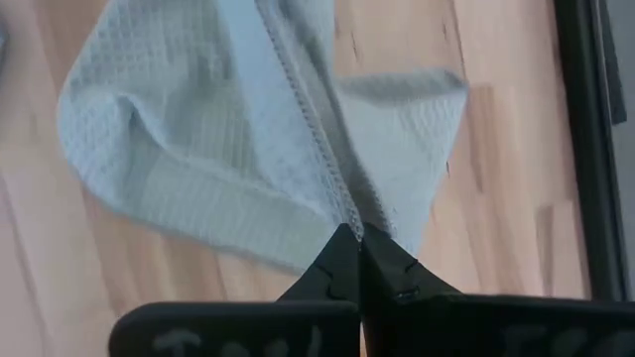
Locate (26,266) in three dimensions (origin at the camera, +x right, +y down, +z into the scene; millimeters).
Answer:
(-200, 59, 217)

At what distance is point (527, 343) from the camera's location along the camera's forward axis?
3.6 cm

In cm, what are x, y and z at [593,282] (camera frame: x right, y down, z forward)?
(25.9, 9.6, 29.9)

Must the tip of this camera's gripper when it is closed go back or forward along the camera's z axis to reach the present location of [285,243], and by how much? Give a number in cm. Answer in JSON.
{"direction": "forward", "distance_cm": 13.7}

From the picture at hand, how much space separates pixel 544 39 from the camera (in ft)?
0.91

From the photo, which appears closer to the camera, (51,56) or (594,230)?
(51,56)

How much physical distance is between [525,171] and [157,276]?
31.4 cm

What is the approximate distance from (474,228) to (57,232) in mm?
320

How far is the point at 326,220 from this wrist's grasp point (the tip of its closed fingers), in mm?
140

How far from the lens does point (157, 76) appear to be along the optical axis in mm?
216

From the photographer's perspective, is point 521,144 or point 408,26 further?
point 521,144

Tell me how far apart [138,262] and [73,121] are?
0.340 feet

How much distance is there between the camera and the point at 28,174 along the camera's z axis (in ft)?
0.70

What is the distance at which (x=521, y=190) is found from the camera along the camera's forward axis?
0.28 meters

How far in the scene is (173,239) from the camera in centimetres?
23.3

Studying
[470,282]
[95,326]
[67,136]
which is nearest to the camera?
[67,136]

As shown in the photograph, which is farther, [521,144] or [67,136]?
[521,144]

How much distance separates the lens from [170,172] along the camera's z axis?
23.0cm

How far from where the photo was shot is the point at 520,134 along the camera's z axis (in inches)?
10.97

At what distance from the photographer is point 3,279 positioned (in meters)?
0.21

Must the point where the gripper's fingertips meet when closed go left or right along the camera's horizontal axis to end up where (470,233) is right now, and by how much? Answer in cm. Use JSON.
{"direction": "right", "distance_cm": 12.0}

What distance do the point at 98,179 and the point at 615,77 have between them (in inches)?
16.20

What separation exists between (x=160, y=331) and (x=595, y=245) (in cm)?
37.7

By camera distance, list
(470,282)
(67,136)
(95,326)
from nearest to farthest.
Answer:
(67,136)
(95,326)
(470,282)

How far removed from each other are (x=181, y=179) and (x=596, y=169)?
34.7 cm

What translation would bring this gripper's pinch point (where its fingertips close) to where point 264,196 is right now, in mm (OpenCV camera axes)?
(-51, -6, 132)

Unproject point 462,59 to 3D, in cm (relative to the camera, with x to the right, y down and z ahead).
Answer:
(12.0, -10.1, 26.6)
